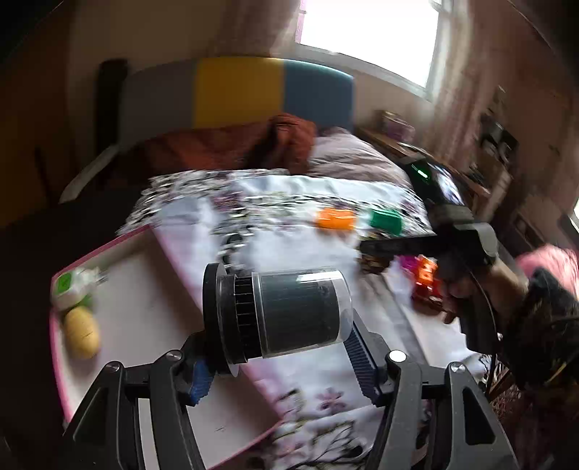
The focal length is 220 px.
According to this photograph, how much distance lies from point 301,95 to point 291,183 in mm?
649

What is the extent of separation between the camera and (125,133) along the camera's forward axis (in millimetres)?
697

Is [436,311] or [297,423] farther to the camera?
[436,311]

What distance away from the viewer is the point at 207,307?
0.277 feet

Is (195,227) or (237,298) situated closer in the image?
(237,298)

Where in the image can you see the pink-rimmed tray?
[58, 336]

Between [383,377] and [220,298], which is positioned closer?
[383,377]

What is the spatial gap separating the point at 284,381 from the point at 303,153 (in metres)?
0.676

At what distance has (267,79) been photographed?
746 mm

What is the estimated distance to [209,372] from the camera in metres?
0.082

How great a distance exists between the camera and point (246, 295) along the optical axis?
9.3 cm

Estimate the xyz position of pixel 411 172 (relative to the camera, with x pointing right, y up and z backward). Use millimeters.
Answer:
(126, 80, -185)

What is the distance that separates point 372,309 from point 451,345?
13.5 centimetres

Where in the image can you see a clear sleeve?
(278, 312)

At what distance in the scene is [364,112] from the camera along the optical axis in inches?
46.31

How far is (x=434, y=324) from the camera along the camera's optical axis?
0.820ft

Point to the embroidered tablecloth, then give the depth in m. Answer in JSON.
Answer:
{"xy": [315, 365], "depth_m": 0.199}

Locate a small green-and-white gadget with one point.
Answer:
(70,289)

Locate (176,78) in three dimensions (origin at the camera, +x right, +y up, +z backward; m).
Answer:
(-0.463, 0.744, -0.644)

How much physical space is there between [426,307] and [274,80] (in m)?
0.990

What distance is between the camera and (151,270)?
0.253 meters
